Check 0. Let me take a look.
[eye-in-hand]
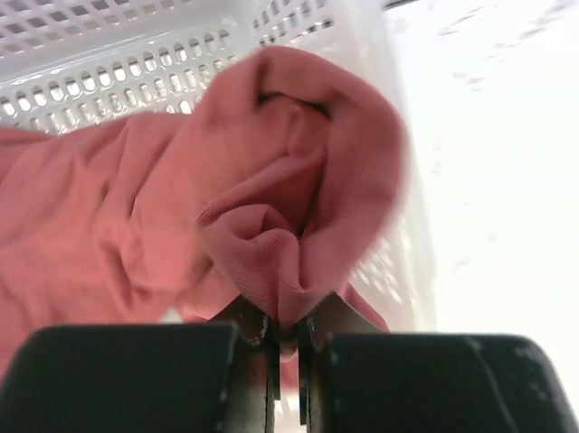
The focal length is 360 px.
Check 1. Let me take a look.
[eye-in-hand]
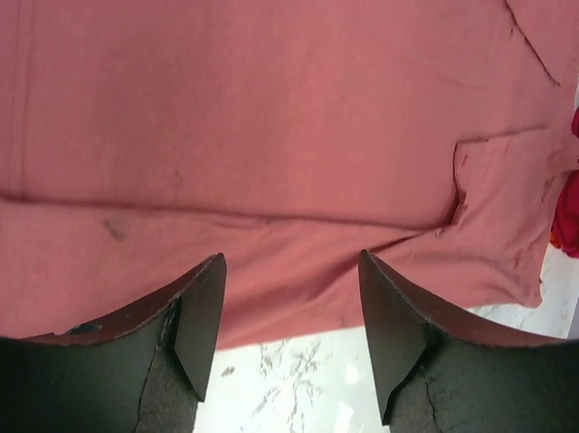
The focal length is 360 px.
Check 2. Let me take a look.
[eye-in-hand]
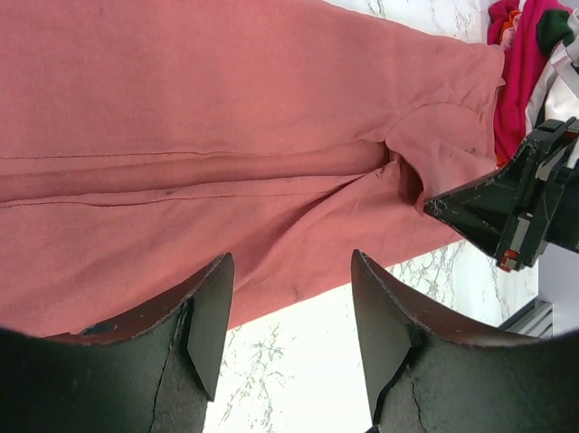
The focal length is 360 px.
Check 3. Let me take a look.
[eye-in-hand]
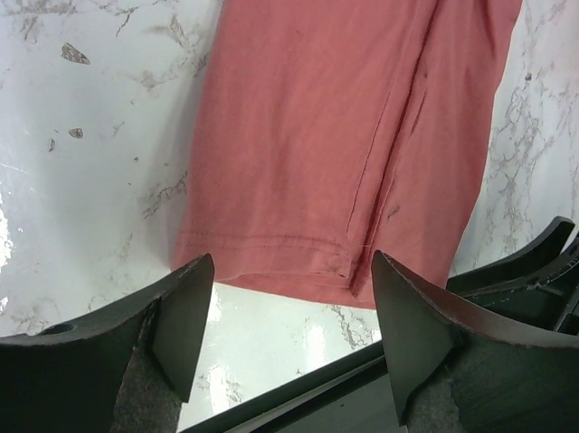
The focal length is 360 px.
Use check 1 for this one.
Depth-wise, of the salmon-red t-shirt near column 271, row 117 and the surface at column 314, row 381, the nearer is the salmon-red t-shirt near column 271, row 117.
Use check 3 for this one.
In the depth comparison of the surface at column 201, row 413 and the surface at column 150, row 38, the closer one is the surface at column 150, row 38.
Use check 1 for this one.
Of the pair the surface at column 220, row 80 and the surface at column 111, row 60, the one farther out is the surface at column 220, row 80.
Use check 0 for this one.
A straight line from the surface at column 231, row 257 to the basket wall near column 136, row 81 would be 16.5 cm long.
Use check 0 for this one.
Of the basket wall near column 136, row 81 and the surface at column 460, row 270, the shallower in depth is the basket wall near column 136, row 81.
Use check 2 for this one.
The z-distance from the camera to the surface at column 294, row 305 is 29.6 cm.
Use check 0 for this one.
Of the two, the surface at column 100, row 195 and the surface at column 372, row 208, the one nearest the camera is the surface at column 372, row 208.
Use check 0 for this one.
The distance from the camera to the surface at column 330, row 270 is 10.6 cm.
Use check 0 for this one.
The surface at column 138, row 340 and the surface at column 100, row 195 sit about 19.2 cm from each other.
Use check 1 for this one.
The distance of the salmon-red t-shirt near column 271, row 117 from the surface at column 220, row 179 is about 6.0 cm.
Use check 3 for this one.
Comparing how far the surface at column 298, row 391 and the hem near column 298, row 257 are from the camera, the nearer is the hem near column 298, row 257.
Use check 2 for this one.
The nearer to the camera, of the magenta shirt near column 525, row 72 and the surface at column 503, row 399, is the surface at column 503, row 399.
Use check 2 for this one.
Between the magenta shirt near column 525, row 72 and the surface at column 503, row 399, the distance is 53.0 cm.
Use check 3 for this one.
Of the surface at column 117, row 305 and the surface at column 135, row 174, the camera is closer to the surface at column 117, row 305.
